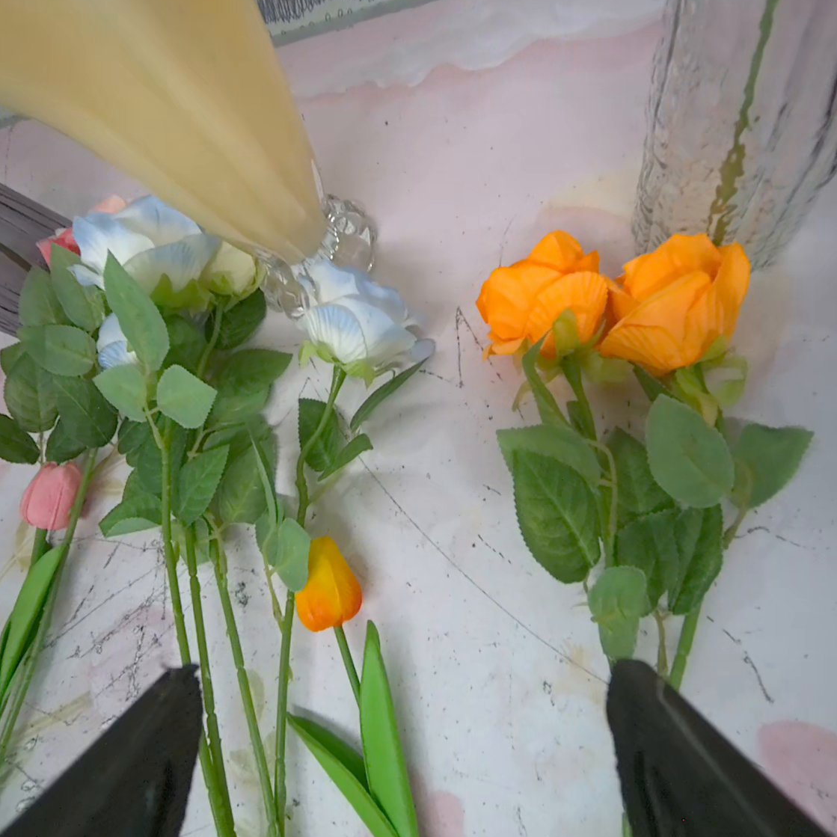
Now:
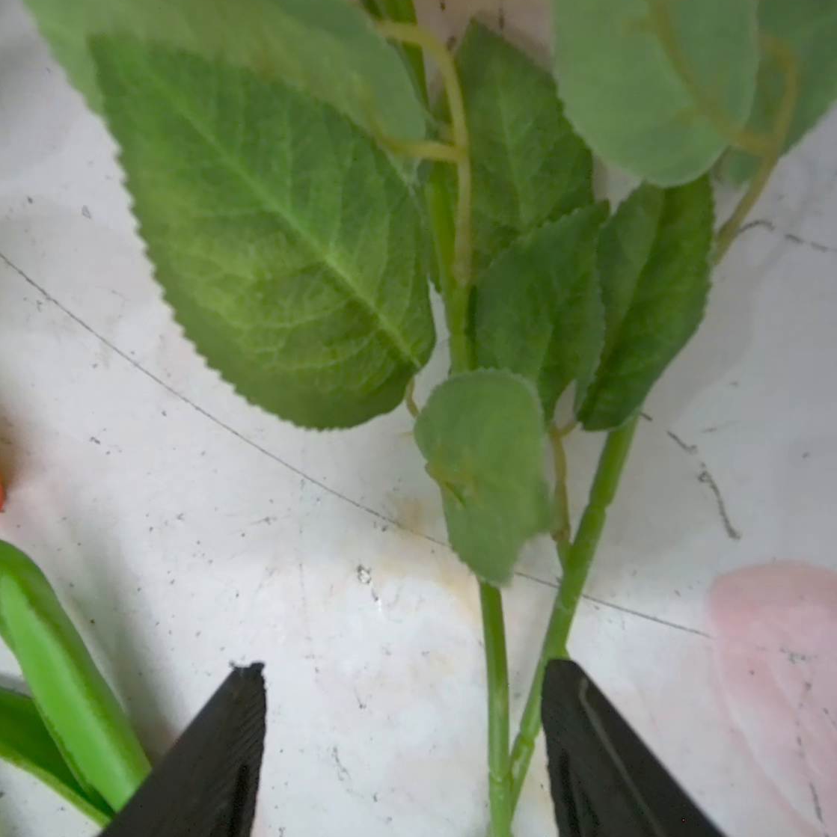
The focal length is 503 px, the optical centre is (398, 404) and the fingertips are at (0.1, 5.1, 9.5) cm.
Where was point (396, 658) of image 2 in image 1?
[563, 747]
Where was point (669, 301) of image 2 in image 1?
[707, 554]
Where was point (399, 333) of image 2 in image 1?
[586, 549]
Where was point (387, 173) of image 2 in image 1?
[587, 489]
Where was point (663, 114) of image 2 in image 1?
[695, 481]
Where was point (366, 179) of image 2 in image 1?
[580, 490]
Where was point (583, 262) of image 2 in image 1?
[669, 533]
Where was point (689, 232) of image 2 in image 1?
[714, 527]
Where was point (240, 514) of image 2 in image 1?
[479, 638]
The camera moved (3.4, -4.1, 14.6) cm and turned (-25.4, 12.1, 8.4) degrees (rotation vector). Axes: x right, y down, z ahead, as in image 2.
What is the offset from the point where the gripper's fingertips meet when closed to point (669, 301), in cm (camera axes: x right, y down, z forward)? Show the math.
Match in image 1: (707, 554)
Lens distortion: small
Without the rotation = (707, 554) rotated by (25.4, -12.1, -8.4) degrees = (573, 288)
Disparity in x = 573 - 669 = -96 px
Pixels from centre = 573 - 398 = 175 px
Depth = (focal length * move right - pixels from centre * move ahead) / disparity = (503 * 3.4 - 175 * 14.6) / (-96) = (1710.2 - 2555) / (-96) = -844.8 / (-96) = 8.8 cm
Right of the camera = (x - centre x) * depth / focal length = (669 - 398) * 8.8 / 503 = 4.7 cm
Down from the camera = (y - centre y) * depth / focal length = (301 - 404) * 8.8 / 503 = -1.8 cm
From the fingertips = (right, down, depth) - fingertips = (4.7, -1.8, 8.8) - (0.1, 5.1, 9.5) = (4.6, -6.9, -0.7) cm
If I closed now, would that point be between the fingertips? no
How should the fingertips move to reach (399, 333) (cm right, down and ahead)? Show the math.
Match in image 1: (586, 549)
Lens distortion: small
Without the rotation = (586, 549) rotated by (25.4, -12.1, -8.4) degrees = (471, 300)
Disparity in x = 471 - 399 = 72 px
Pixels from centre = 471 - 398 = 73 px
Depth = (focal length * move right - pixels from centre * move ahead) / disparity = (503 * 3.4 - 73 * 14.6) / 72 = (1710.2 - 1065.8) / 72 = 644.4 / 72 = 8.9 cm
Right of the camera = (x - centre x) * depth / focal length = (399 - 398) * 8.9 / 503 = 0.0 cm
Down from the camera = (y - centre y) * depth / focal length = (333 - 404) * 8.9 / 503 = -1.3 cm
From the fingertips = (right, down, depth) - fingertips = (0.0, -1.3, 8.9) - (0.1, 5.1, 9.5) = (-0.1, -6.4, -0.6) cm
If I closed now, would that point be between the fingertips? no
